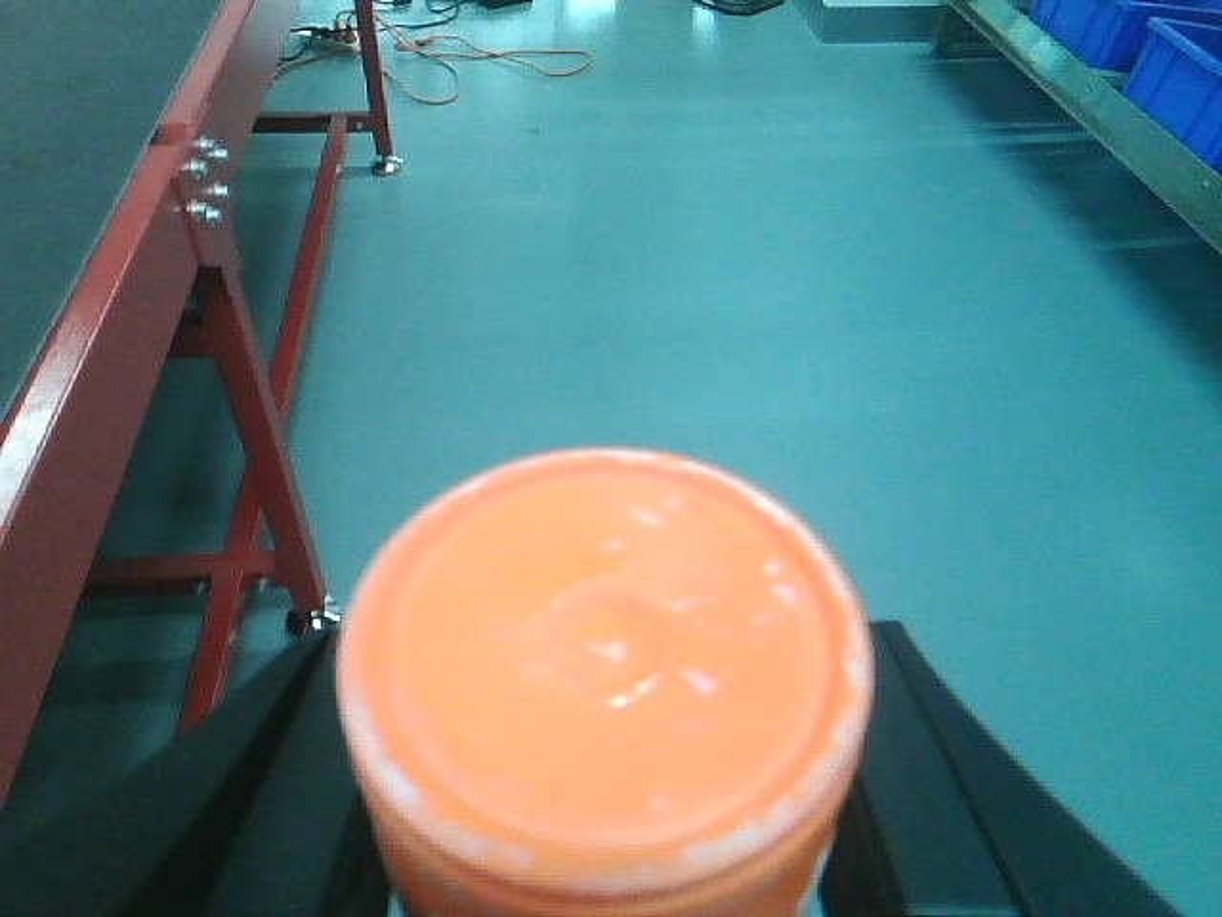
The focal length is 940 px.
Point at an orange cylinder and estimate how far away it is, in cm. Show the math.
Location: (606, 650)
Endpoints: (337, 682), (871, 682)
Apparent span = 871 - 337 = 534 px
Physical span: about 5.1 cm
Depth = focal length * physical span / apparent span = 940 * 5.1 / 534 = 9.0 cm
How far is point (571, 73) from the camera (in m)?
2.697
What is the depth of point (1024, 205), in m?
2.267
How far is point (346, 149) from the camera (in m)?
2.336
